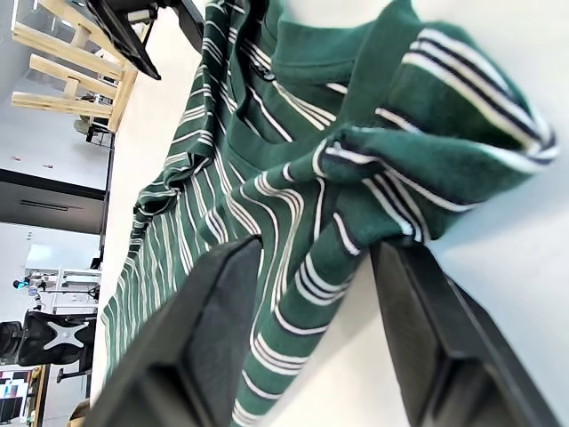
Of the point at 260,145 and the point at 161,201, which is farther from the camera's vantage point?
the point at 161,201

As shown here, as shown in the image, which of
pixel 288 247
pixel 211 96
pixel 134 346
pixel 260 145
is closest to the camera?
pixel 134 346

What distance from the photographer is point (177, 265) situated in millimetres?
250

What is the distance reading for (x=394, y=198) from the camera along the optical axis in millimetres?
77

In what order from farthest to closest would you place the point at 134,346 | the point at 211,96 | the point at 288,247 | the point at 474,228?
the point at 211,96, the point at 288,247, the point at 474,228, the point at 134,346

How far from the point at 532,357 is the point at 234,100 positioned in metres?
0.232

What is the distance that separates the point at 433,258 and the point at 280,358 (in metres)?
0.076

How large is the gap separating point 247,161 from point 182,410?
0.151 metres

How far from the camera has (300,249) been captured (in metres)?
0.114

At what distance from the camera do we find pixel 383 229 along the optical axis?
79 millimetres

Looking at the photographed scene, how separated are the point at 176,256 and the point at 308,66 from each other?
0.663ft

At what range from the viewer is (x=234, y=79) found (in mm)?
218

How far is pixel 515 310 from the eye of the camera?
7.8 cm

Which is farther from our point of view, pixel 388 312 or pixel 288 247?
pixel 288 247

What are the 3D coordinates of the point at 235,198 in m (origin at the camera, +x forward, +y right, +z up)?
(0.165, -0.035, 0.019)

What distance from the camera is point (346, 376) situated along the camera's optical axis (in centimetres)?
10.7

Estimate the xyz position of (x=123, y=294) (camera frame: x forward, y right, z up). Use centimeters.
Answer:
(39.8, -25.1, -9.5)

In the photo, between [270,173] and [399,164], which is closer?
[399,164]

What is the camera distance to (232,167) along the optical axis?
198 millimetres

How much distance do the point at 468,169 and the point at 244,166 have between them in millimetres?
141

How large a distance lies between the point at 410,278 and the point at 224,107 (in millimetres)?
224

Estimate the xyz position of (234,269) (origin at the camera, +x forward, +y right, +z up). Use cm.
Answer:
(7.4, -1.6, -1.1)

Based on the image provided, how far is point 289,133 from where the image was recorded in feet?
0.505
